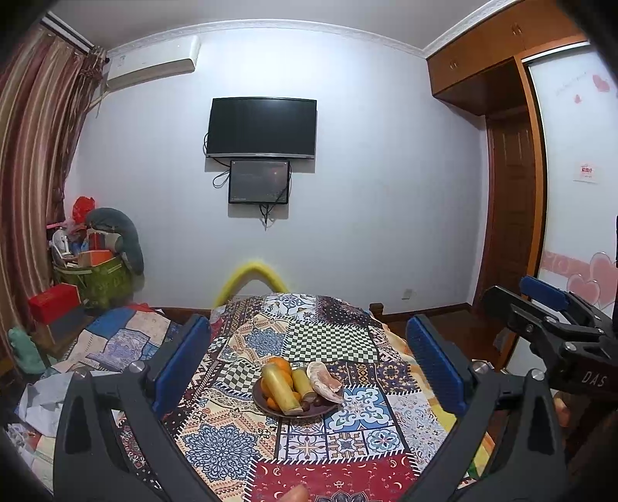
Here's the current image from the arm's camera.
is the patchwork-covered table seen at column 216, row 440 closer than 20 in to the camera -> Yes
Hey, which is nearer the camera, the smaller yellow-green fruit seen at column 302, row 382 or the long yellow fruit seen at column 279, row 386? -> The long yellow fruit
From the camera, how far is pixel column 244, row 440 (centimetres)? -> 29.6 cm
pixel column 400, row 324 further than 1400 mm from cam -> Yes
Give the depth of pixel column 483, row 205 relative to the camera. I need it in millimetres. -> 1878 mm
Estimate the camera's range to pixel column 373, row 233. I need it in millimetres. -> 1764 mm
